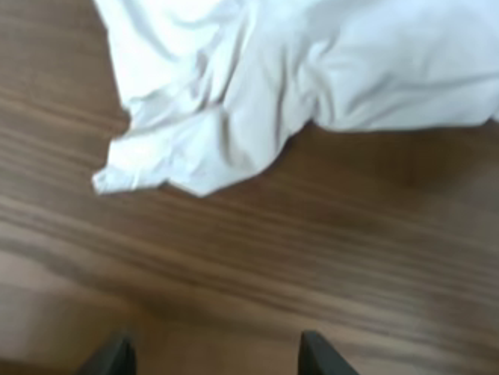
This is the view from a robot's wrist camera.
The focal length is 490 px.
Distance from the claw tips to the cloth seen at x=345, y=18 is estimated at 26 cm.
